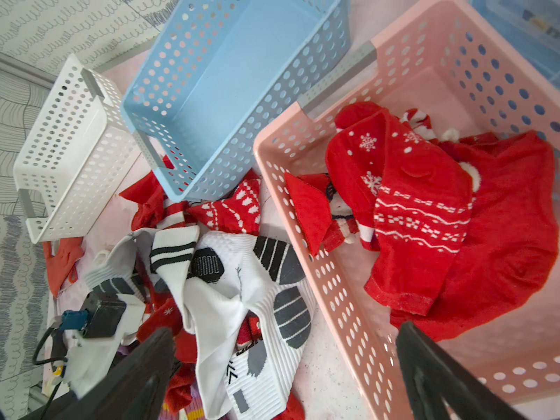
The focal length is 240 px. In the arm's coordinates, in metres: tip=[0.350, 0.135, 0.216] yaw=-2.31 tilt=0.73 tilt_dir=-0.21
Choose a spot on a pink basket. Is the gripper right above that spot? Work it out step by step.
Pink basket: at (349, 327)
Spot straight below the gripper: (353, 278)
Offset right in the picture ≈ 0.002 m
Offset up in the picture ≈ -0.036 m
Picture right, in the arm's axes = (cos(yaw), sin(yaw)) = (cos(-2.31), sin(-2.31)) = (-0.674, -0.739)
Picture up, in the arm's axes = (-sin(yaw), cos(yaw)) = (0.739, -0.674)
Move = offset right * picture right + offset up * picture up = 0.002 * (-0.674, -0.739) + (-0.036) * (0.739, -0.674) = (-0.028, 0.023) m
Goal = tip + move = (0.350, 0.135) + (-0.028, 0.023) = (0.322, 0.158) m
Distance to move = sqrt((-0.028)^2 + 0.023^2) = 0.036 m
Lined up (within 0.02 m)? 0.036 >= 0.02, so no
